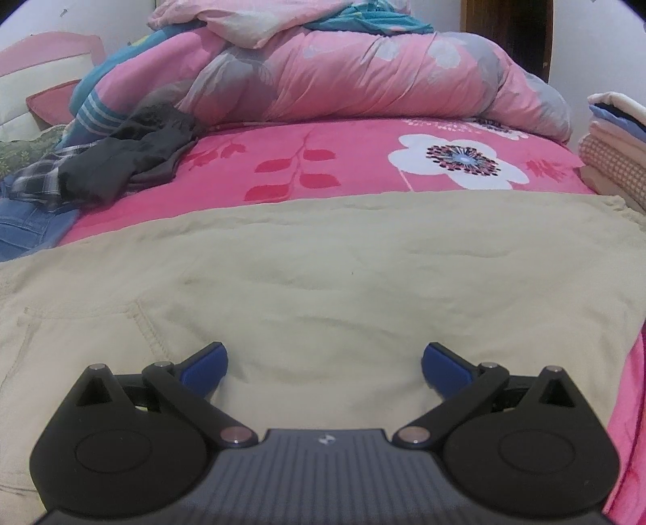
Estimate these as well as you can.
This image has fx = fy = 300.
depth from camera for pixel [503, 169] Roughly 41.2 centimetres.
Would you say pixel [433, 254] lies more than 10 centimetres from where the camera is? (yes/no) Yes
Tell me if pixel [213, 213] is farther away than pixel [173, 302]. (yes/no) Yes
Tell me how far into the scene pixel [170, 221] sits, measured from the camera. Its depth is about 21.9 centimetres.
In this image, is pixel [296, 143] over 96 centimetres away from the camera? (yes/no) No
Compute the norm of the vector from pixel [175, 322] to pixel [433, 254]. Roughly 16.9 centimetres in a straight line.
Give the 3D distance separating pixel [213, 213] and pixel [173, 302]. Somewhere around 9.8 centimetres.
